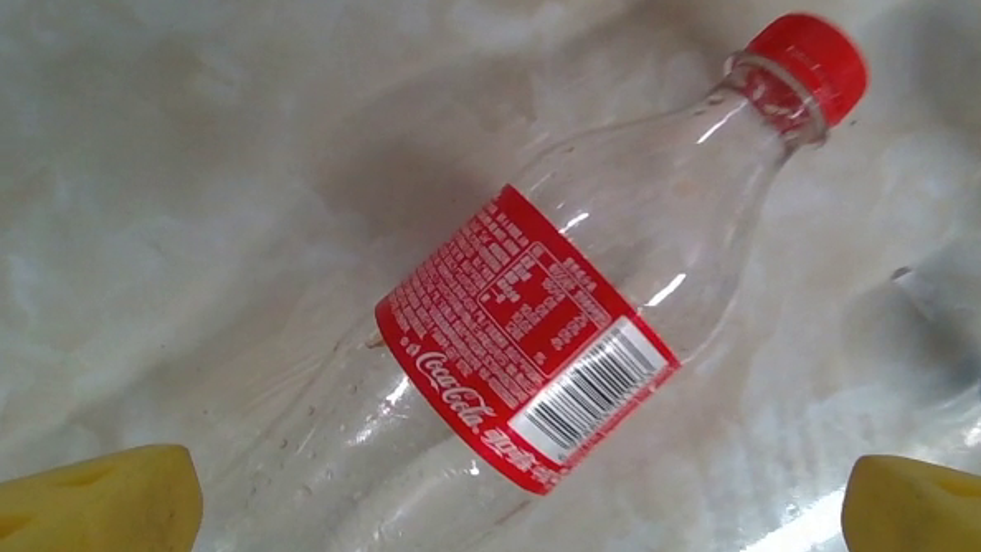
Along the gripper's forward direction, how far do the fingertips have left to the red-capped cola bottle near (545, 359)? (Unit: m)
roughly 0.042 m

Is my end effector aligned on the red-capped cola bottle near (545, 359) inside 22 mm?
yes

